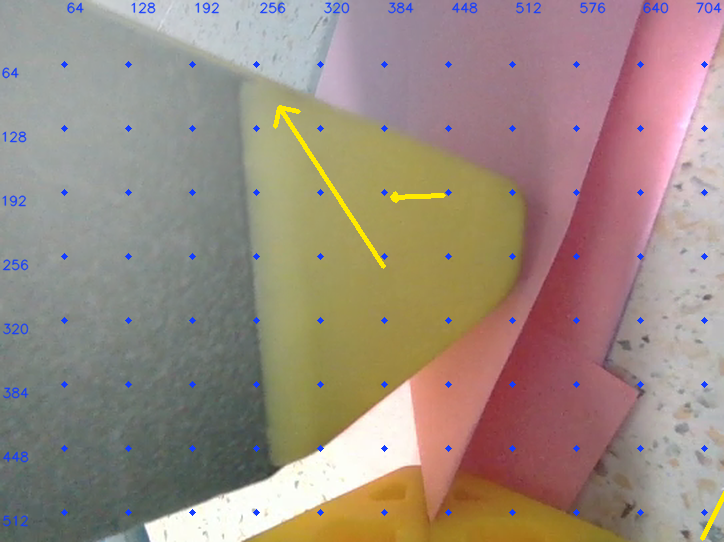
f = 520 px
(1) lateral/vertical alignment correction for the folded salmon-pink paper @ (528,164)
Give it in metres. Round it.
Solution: 0.02m to the right, 0.05m up
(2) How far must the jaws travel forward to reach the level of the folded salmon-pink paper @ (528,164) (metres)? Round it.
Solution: Approximately 0.02m
